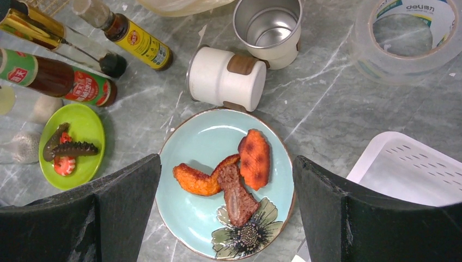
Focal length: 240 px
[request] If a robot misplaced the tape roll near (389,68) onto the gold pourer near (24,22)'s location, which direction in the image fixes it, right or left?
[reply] Right
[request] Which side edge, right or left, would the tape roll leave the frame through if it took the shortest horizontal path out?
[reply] Right
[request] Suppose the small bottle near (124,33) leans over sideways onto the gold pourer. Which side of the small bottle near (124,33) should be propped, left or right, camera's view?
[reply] Left
